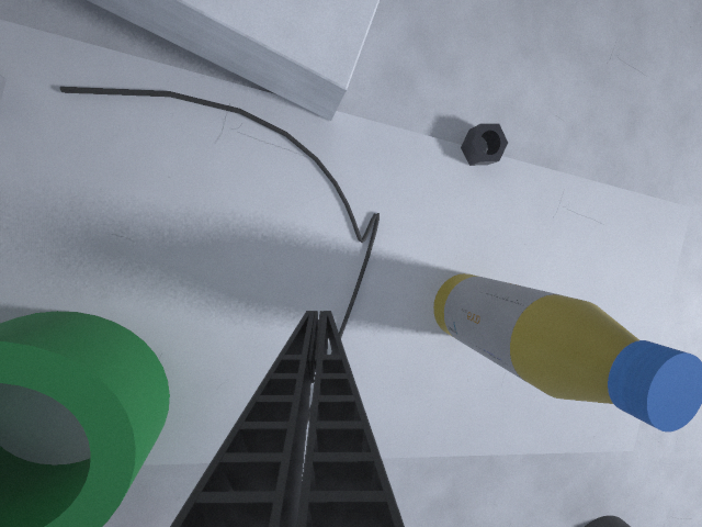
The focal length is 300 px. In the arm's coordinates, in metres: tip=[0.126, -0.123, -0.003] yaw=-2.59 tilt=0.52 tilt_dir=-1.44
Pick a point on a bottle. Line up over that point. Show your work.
Bottle: at (570, 349)
Where the gripper would land: (300, 280)
Offset right in the picture ≈ 0.107 m
Offset up in the picture ≈ -0.017 m
Picture right, in the arm's axes = (cos(yaw), sin(yaw)) = (cos(-2.59), sin(-2.59)) = (-0.852, -0.524)
Picture up, in the arm's axes = (-sin(yaw), cos(yaw)) = (0.524, -0.852)
Move = offset right · picture right + offset up · picture up = 0.107 · (-0.852, -0.524) + (-0.017) · (0.524, -0.852) = (-0.100, -0.042) m
Target = tip + move = (0.126, -0.123) + (-0.100, -0.042) = (0.026, -0.165) m
Length of the move = √((-0.100)² + (-0.042)²) = 0.108 m
Lined up before the move (within 0.02 m)? 0.108 ≥ 0.02, so no
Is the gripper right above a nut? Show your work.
Nut: at (491, 141)
Where the gripper would land: (300, 280)
Offset right in the picture ≈ 0.139 m
Offset up in the picture ≈ 0.100 m
Picture right, in the arm's axes = (cos(yaw), sin(yaw)) = (cos(-2.59), sin(-2.59)) = (-0.852, -0.524)
Picture up, in the arm's axes = (-sin(yaw), cos(yaw)) = (0.524, -0.852)
Move = offset right · picture right + offset up · picture up = 0.139 · (-0.852, -0.524) + 0.100 · (0.524, -0.852) = (-0.066, -0.158) m
Target = tip + move = (0.126, -0.123) + (-0.066, -0.158) = (0.060, -0.281) m
Length of the move = √((-0.066)² + (-0.158)²) = 0.171 m
Lined up (within 0.02 m)? 0.171 ≥ 0.02, so no
